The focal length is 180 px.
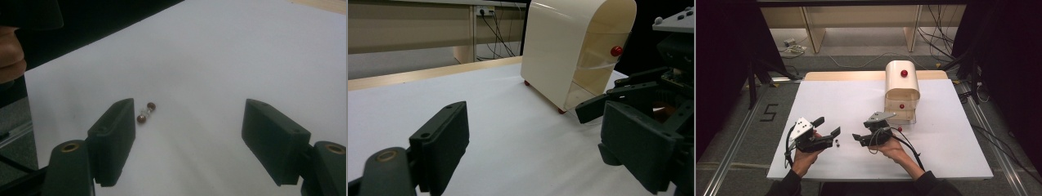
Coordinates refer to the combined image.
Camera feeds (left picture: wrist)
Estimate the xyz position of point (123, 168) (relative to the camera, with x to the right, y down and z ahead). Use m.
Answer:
(-0.052, 0.074, 0.186)

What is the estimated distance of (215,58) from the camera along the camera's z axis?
27.6 centimetres

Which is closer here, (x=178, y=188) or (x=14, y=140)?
(x=178, y=188)

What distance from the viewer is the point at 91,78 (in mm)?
292

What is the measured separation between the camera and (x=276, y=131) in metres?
0.073

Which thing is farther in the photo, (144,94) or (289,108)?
(144,94)

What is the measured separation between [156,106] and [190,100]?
0.044m

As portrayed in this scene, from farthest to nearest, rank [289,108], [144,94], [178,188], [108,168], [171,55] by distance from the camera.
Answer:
[171,55] → [144,94] → [289,108] → [178,188] → [108,168]

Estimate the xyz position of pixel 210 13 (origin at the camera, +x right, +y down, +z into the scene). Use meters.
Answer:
(0.078, -0.177, 0.369)

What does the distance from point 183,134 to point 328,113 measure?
0.159 m

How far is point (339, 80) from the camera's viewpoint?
8.47 inches

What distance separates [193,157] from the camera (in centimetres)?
18.3

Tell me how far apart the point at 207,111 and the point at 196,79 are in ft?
0.188

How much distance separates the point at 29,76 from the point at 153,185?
1.025 ft

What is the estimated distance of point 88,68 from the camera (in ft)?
1.020

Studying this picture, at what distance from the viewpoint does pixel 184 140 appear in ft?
0.645

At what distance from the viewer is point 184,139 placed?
197mm
